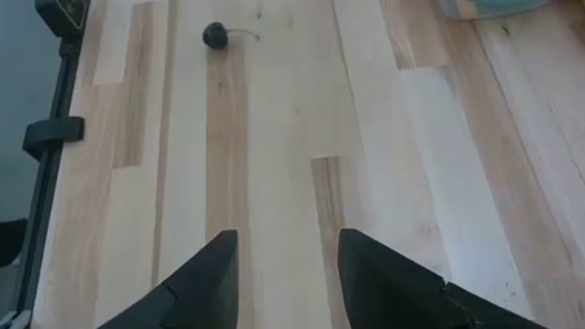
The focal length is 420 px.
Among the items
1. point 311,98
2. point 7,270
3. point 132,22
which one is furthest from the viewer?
point 7,270

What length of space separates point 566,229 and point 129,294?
1.069 feet

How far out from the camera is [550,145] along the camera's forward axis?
35.0 centimetres

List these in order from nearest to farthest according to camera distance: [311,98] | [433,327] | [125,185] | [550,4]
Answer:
[433,327] < [125,185] < [311,98] < [550,4]

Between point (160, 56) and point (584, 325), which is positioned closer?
point (584, 325)

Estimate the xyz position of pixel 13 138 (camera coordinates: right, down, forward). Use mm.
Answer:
(-1039, -97, 1460)

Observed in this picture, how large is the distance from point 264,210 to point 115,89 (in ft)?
0.673

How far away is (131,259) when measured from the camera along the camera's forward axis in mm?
327

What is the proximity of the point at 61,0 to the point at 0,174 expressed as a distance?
128.4 cm

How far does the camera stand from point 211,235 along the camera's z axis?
33.2 centimetres

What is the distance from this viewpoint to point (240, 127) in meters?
0.379

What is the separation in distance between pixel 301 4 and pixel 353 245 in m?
0.393

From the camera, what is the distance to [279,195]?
1.131 ft

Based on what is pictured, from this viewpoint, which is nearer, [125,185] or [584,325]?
[584,325]

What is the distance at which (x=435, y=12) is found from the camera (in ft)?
1.390

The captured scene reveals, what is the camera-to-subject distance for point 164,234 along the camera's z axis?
335mm

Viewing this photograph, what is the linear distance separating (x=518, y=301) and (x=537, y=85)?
185 mm

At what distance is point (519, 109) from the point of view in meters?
0.367

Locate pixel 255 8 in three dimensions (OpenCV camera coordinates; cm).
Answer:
(-4.1, -16.6, 44.7)

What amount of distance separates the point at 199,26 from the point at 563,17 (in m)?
0.345

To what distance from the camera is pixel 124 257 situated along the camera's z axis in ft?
1.075

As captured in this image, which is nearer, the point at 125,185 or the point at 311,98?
the point at 125,185

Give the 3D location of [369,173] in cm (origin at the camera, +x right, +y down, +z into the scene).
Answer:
(6.2, 0.8, 34.9)
